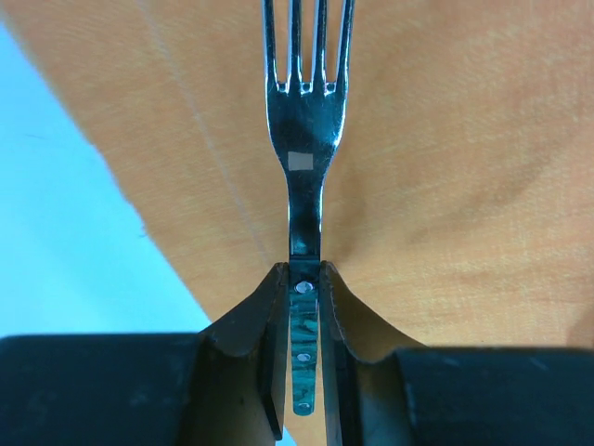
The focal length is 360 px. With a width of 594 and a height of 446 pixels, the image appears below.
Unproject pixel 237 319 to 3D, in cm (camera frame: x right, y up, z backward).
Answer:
(-1.6, -2.3, -8.8)

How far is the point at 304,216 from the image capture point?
122 mm

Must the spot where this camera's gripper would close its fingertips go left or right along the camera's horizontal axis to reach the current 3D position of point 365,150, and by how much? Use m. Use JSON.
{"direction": "right", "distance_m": 0.022}

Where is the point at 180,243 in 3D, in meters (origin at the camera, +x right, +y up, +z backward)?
(-0.057, -0.009, -0.169)

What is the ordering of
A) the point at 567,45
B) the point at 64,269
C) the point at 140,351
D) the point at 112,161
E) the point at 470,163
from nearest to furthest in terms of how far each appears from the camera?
the point at 140,351 < the point at 567,45 < the point at 470,163 < the point at 112,161 < the point at 64,269

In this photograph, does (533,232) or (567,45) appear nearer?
(567,45)

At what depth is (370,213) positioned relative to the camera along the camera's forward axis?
5.66 inches

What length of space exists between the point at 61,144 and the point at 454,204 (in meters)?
0.16

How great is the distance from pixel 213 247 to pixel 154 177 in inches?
1.59

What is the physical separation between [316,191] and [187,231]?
75mm

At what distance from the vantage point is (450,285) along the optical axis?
0.16 meters

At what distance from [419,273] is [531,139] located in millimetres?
68

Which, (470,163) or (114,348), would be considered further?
(470,163)

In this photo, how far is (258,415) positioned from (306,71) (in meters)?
0.09

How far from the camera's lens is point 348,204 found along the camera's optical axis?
0.470ft

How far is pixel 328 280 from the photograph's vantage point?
0.12m

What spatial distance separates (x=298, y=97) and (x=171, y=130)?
0.06m

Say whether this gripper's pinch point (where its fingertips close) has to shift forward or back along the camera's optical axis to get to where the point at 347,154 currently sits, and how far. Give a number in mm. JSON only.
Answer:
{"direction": "back", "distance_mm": 18}

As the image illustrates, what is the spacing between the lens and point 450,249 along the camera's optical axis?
148 mm

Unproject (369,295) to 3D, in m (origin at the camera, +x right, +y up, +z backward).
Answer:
(0.032, -0.033, -0.170)

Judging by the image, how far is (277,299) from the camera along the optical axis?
0.334 ft

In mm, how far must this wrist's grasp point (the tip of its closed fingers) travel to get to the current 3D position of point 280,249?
18

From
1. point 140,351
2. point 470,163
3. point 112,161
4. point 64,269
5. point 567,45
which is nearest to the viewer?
point 140,351

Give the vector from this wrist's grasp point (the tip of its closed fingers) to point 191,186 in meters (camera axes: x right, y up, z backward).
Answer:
(-0.046, 0.035, 0.000)

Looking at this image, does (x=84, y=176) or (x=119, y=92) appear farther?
(x=84, y=176)

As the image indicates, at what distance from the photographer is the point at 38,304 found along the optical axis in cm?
21.8

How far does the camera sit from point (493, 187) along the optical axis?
0.13 metres
